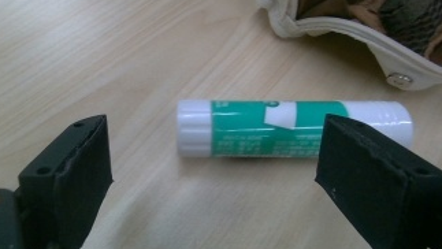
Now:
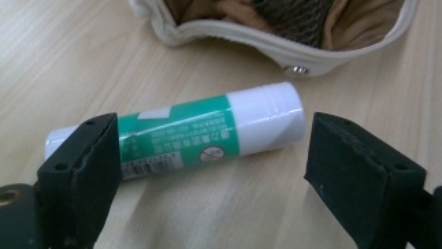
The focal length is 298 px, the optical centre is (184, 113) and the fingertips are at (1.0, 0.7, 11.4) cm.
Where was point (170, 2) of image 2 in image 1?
out of view
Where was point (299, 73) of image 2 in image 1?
[403, 81]
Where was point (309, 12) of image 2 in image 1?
[425, 33]
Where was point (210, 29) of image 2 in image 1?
[336, 26]
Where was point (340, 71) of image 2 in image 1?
[430, 93]
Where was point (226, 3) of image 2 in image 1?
[357, 8]
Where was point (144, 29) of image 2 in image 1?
[255, 17]
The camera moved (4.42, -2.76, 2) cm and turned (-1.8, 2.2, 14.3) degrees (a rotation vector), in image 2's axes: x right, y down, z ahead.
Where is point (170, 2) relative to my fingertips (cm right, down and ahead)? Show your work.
In image 1: out of view, so can't triangulate
Estimated depth ~ 13.1 cm
Right of the camera = (x - centre x) * depth / focal length = (170 - 184) * 13.1 / 298 = -0.6 cm
Down from the camera = (y - centre y) * depth / focal length = (2 - 113) * 13.1 / 298 = -4.9 cm
Offset = (right, down, depth) - fingertips = (-0.6, -4.9, 13.1) - (1.0, 0.7, 11.4) = (-1.6, -5.6, 1.7) cm
Between the fingers? no
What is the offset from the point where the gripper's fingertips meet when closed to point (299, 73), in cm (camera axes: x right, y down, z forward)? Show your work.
In image 1: (403, 81)
Lens distortion: small
Without the rotation = (403, 81) rotated by (1.8, -2.2, -14.3) degrees = (372, 22)
Parallax in x = 372 - 299 = 73 px
Pixels from centre = 372 - 184 = 188 px
Depth = (focal length * move right - pixels from centre * move ahead) / parallax = (298 * 4.42 - 188 * 2) / 73 = (1317.16 - 376) / 73 = 941.16 / 73 = 12.9 cm
Right of the camera = (x - centre x) * depth / focal length = (299 - 184) * 12.9 / 298 = 5.0 cm
Down from the camera = (y - centre y) * depth / focal length = (73 - 113) * 12.9 / 298 = -1.7 cm
Offset = (right, down, depth) - fingertips = (5.0, -1.7, 12.9) - (1.0, 0.7, 11.4) = (4.0, -2.4, 1.5) cm
Between the fingers? no
